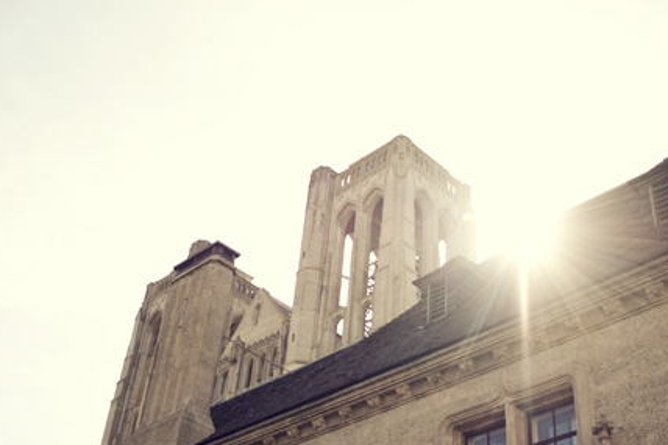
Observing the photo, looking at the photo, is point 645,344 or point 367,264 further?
point 367,264

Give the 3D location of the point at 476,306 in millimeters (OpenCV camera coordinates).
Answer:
(2713, 1597, 16462)

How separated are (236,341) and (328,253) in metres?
9.48

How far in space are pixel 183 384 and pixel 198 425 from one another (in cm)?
116

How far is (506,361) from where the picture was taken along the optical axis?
46.3 ft

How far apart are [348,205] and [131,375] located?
65.2 ft

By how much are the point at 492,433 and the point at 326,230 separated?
50558 millimetres

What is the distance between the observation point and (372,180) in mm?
63818

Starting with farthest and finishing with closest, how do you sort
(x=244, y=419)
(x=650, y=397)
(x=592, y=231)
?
(x=244, y=419) → (x=592, y=231) → (x=650, y=397)

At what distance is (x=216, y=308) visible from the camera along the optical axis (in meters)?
25.4

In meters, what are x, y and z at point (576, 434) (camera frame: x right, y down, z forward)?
(3.55, 3.10, 12.72)

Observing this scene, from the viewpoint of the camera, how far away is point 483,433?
46.9 feet

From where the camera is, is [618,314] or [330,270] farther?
[330,270]

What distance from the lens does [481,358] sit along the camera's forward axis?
14.4 m

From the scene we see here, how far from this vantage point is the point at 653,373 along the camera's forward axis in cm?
1196

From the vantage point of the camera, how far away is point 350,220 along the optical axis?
6503 centimetres

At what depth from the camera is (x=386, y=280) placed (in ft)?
187

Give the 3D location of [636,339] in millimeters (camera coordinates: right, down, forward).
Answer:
(4351, 1685, 12461)

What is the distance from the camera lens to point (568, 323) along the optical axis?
43.7 feet

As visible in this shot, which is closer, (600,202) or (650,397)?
(650,397)

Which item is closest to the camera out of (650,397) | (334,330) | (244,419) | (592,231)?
(650,397)

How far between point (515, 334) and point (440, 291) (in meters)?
4.84

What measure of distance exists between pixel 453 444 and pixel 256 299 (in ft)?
177
